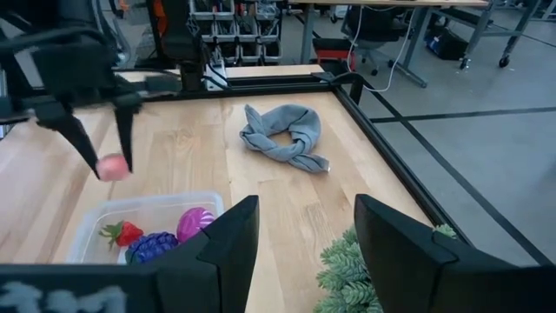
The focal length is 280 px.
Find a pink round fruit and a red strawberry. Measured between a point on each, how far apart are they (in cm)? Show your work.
Pink round fruit: pixel (197, 217), depth ≈ 36.1 cm
Red strawberry: pixel (124, 233), depth ≈ 36.2 cm
Offset in the image plane ≈ 9.8 cm
Depth offset = 36.2 − 36.1 = 0.1 cm
Straight-line distance = √(offset in the image plane² + depth offset²) = √(9.8² + 0.1²) = 9.8 cm
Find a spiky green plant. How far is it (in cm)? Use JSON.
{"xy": [344, 279], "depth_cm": 24.6}
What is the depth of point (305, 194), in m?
0.469
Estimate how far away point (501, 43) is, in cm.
411.3
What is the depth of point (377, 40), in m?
2.880
